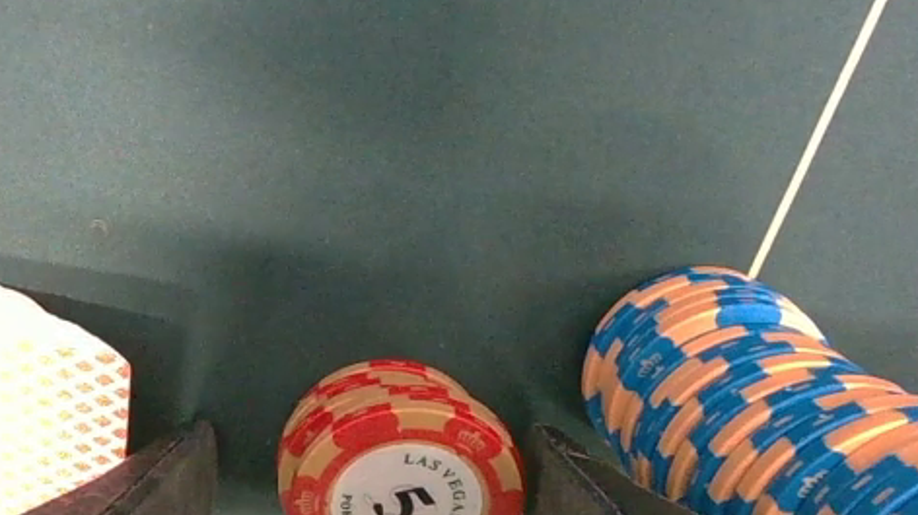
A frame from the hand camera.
Check whether the end effector's approach axis comes within 30 mm of the green felt located at (349, 92).
nope
How far forward until the jaws are level with the green felt located at (349, 92) in millimetres? No need to be exact. Digits only.
26
